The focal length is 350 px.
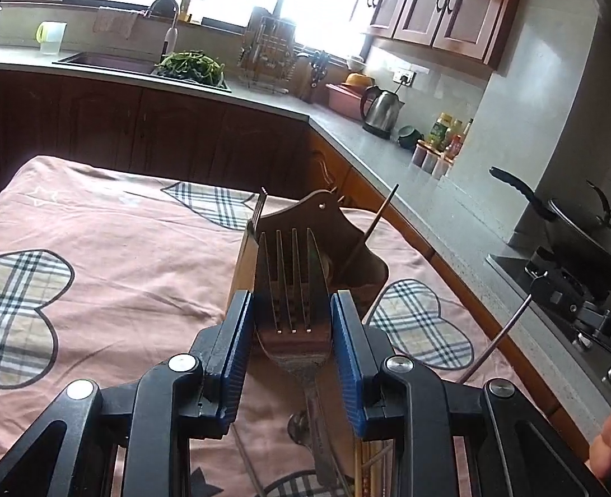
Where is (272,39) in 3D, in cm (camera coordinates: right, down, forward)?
(-15.7, -103.2, 149.1)

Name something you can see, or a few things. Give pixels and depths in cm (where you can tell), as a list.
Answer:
- wooden holder [331,225]: 37.3 cm
- silver fork [293,288]: 12.4 cm
- thin metal rod [500,338]
- sink [111,60]
- pink cloth [94,226]: 43.9 cm
- thin stick [374,222]

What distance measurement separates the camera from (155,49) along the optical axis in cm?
143.8

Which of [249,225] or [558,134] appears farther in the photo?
[558,134]

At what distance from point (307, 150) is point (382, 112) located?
45.2 centimetres

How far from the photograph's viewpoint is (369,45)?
197.3 centimetres

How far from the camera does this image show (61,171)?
50.4 cm

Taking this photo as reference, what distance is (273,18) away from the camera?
4.714 feet

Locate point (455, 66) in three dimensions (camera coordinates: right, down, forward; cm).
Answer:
(66.8, -77.3, 125.8)

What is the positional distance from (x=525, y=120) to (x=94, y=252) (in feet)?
3.560

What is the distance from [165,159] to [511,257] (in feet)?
4.267

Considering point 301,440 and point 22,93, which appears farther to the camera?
point 22,93

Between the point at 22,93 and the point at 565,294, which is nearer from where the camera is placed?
the point at 565,294

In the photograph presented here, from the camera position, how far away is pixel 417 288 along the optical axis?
0.599 meters

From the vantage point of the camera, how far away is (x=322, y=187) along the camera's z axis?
125.7 cm

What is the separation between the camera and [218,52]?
157.2cm

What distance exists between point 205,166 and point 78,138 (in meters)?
0.570

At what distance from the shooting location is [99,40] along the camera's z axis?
1.311 m
